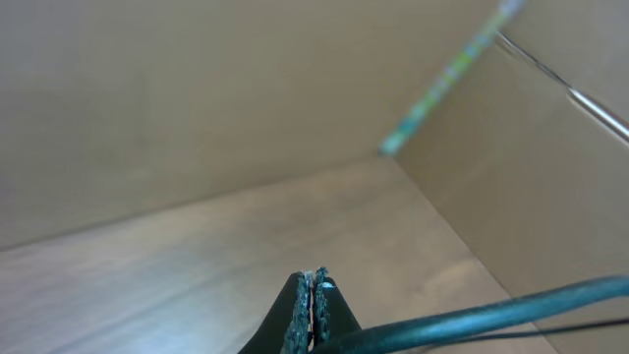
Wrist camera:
The distance from the camera to pixel (x=90, y=40) is 12.5 in.
From where the picture was taken, pixel (x=485, y=235) is about 33.8 in away.
By my estimate, pixel (x=177, y=198) is 23.1 in from the camera.
